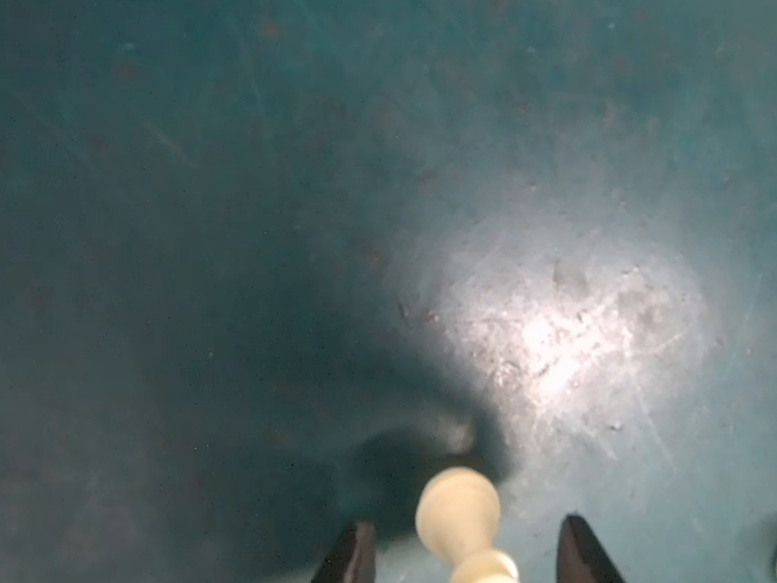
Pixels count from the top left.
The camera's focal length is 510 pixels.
- sideways + vertical offset from gripper axis to the cream pawn near (x=470, y=555)
In cm, please. Format: JSON Use signs: + is left and down.
- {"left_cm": -0.1, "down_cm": -0.8}
- How far back from the lens is the cream pawn near (x=470, y=555)? In cm, please. Format: JSON
- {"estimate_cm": 8.8}
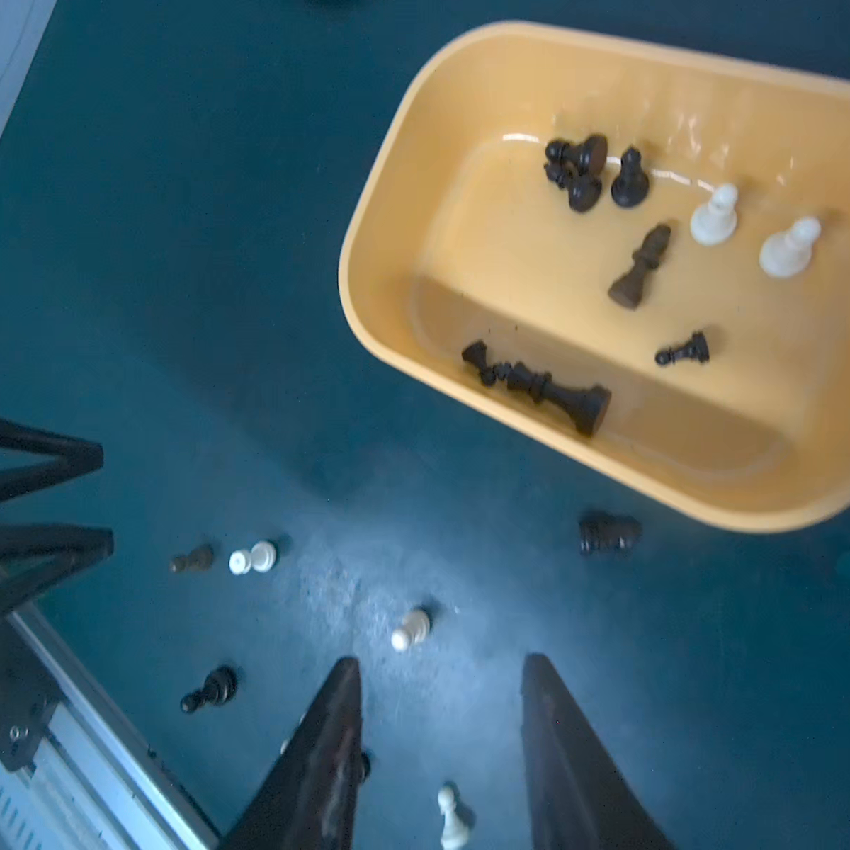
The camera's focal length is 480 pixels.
- How far back from the lens is the white pawn near (x=411, y=629)? In cm, please. Format: JSON
- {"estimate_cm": 27.5}
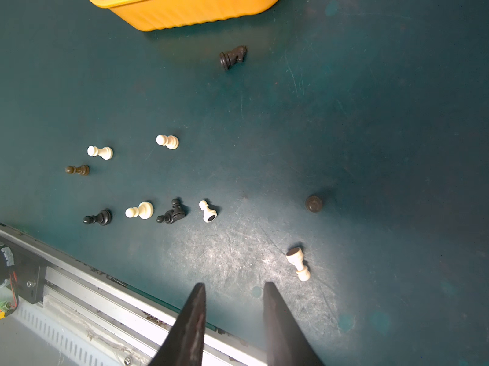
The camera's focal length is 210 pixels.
- How far back from the lens is the toppled white pawn near (x=299, y=263)? In cm, please. Format: JSON
- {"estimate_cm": 20.2}
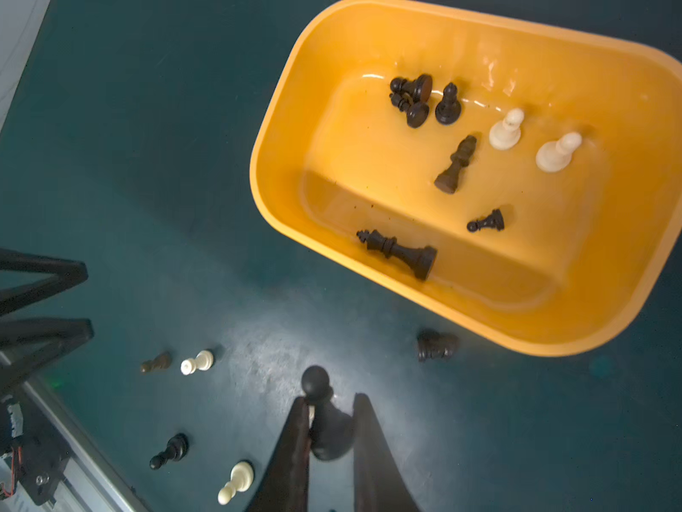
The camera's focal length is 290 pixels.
- How far back from the lens is the black pawn near (x=326, y=426)? In cm, please. Format: JSON
- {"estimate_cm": 8.7}
